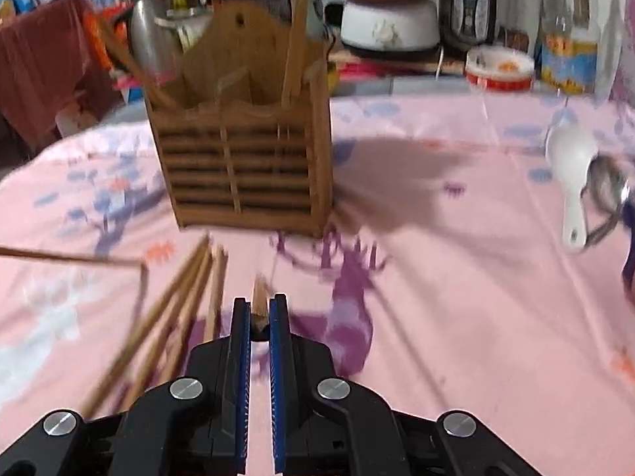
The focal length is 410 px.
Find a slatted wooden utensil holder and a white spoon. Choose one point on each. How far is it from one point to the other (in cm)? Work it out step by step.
Slatted wooden utensil holder: pixel (244, 143), depth ~ 31.7 cm
White spoon: pixel (572, 149), depth ~ 34.5 cm
Offset across the image ~ 35.5 cm
Depth offset = 34.5 - 31.7 = 2.8 cm
Straight-line distance = sqrt(offset across the image**2 + depth offset**2) = sqrt(35.5**2 + 2.8**2) = 35.6 cm
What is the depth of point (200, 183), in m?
0.352
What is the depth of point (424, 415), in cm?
18.3
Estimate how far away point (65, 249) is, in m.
0.373
